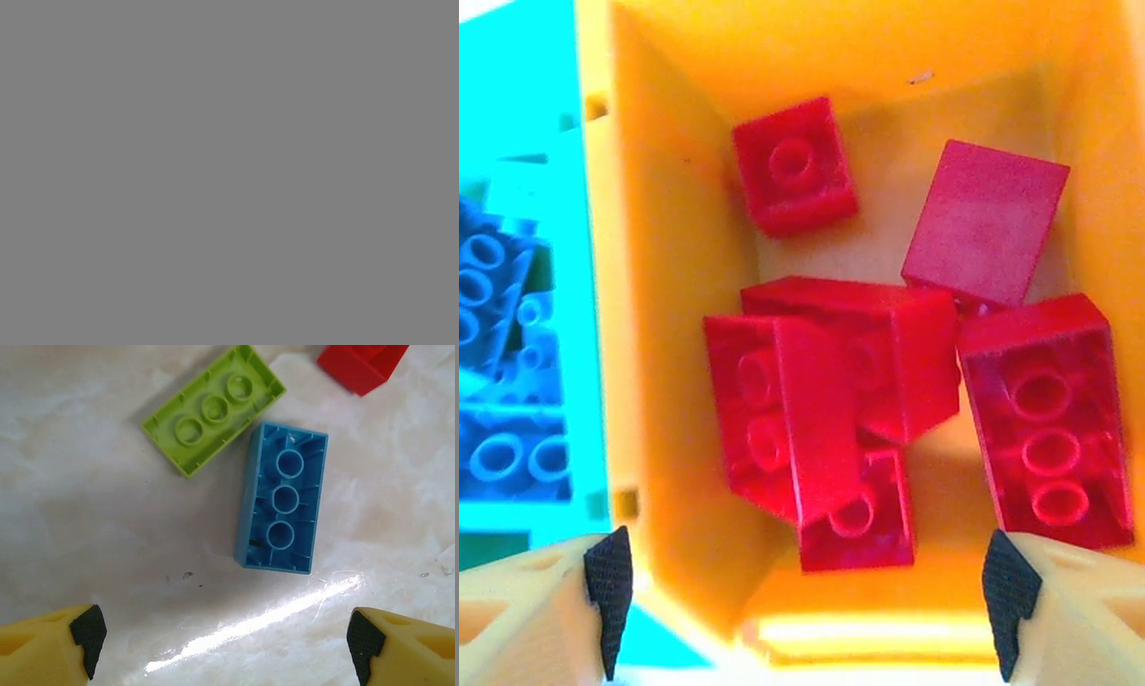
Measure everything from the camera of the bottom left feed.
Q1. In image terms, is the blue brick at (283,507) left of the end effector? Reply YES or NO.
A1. NO.

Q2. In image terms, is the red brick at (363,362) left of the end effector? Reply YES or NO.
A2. NO.

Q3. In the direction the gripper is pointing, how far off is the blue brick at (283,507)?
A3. 5.0 cm.

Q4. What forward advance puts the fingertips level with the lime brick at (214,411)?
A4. 7.1 cm.

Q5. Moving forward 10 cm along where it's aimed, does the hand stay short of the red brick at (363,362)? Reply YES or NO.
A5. NO.

